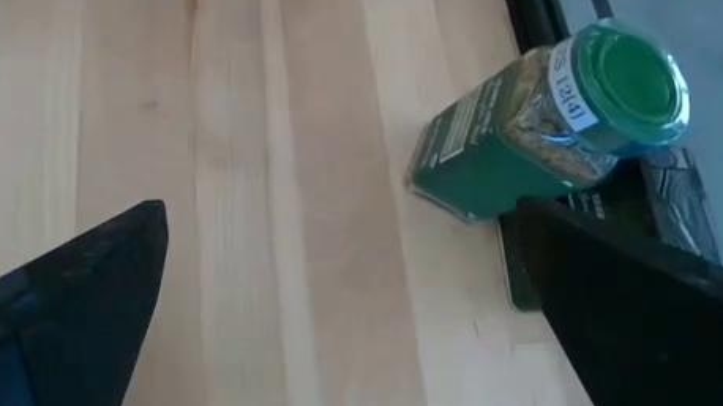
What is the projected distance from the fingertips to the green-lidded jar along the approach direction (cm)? 5.9 cm.
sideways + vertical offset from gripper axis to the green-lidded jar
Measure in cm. Right by 8.2 cm and up by 1.0 cm.
